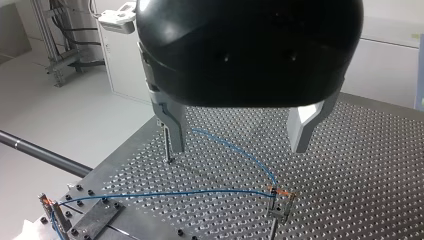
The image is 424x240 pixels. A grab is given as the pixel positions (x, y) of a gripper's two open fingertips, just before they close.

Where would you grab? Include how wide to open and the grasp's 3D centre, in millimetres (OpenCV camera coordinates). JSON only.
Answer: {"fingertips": [[261, 204], [297, 215]], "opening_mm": 55, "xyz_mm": [98, 126, 462]}

